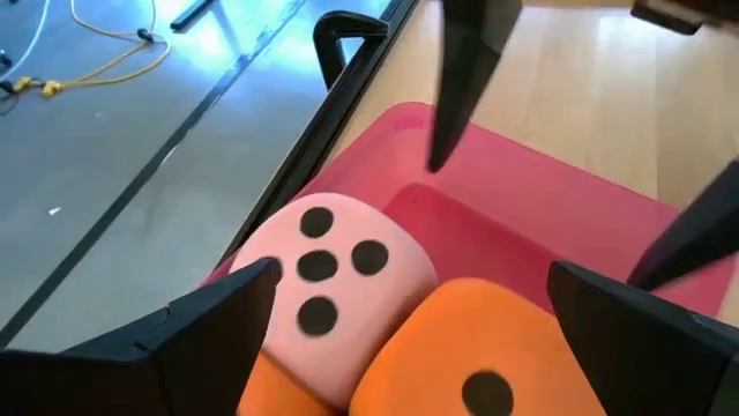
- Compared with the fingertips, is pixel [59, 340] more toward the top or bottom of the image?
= bottom
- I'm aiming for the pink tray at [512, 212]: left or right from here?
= right
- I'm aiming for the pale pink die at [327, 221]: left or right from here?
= left
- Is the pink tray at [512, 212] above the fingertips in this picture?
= yes
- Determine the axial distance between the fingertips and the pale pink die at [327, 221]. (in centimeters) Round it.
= 6
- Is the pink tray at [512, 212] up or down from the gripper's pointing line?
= down
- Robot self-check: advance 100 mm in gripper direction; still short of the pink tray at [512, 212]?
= yes
